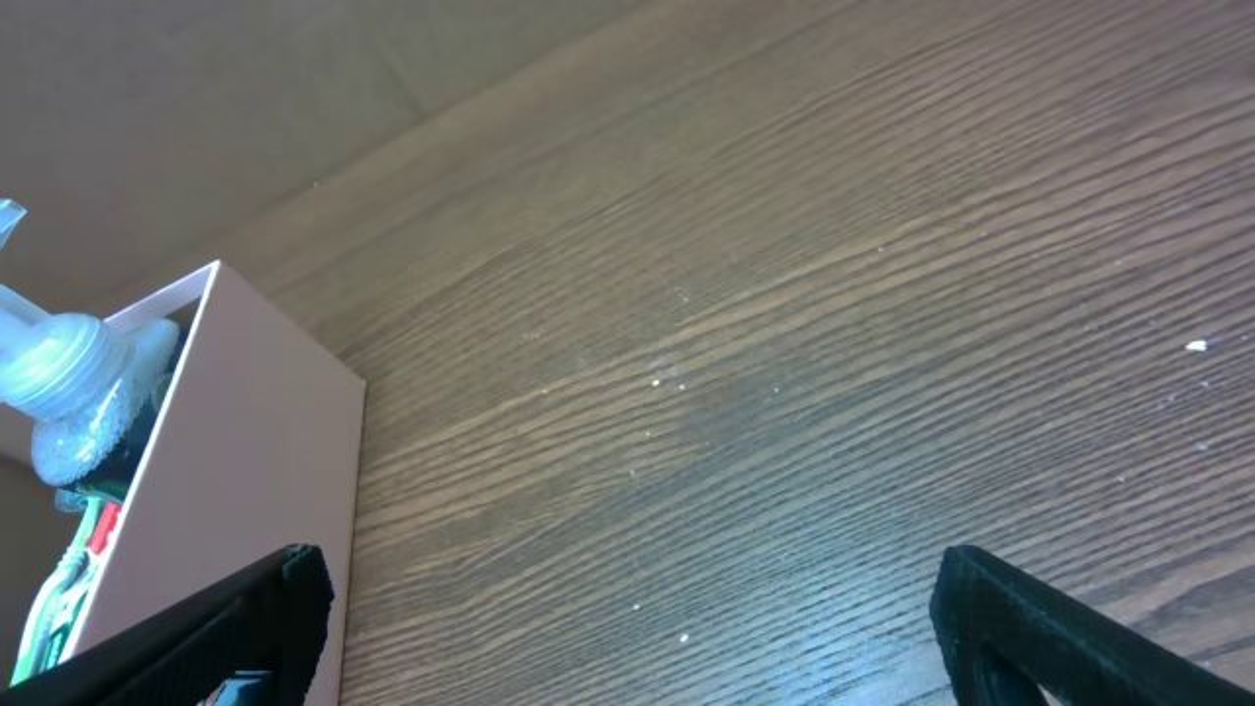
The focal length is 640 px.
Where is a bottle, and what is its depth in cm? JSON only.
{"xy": [85, 373], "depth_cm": 24.5}
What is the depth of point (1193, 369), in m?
0.20
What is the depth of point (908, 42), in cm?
36.7
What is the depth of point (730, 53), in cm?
43.8
